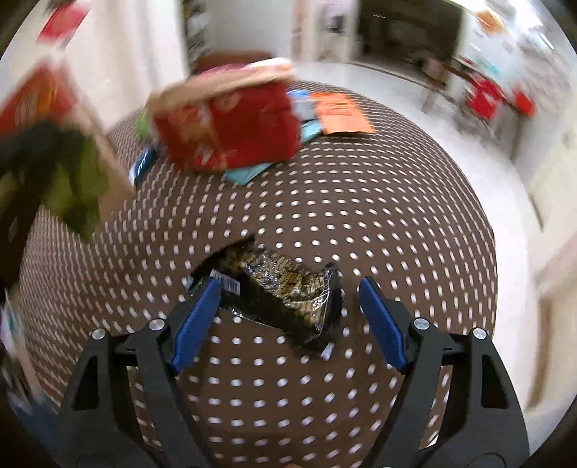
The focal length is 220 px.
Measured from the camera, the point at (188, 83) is 122 mm away.
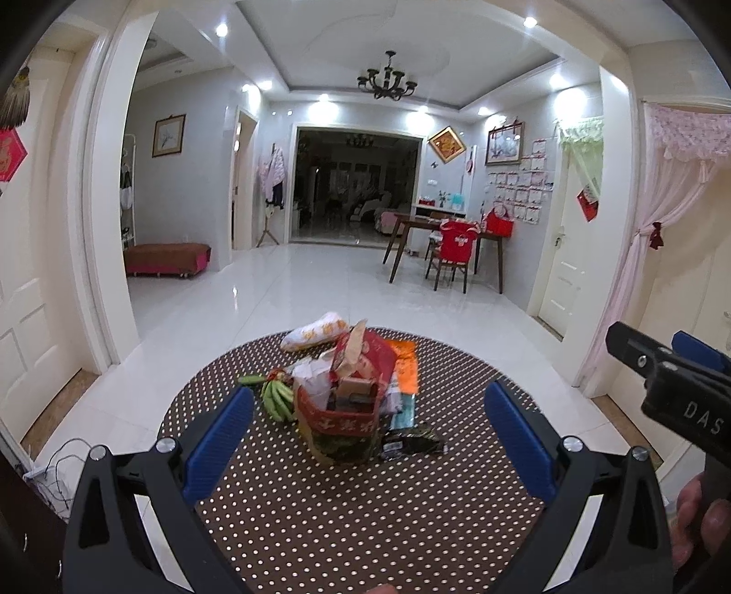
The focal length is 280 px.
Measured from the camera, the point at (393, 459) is 301 mm away.
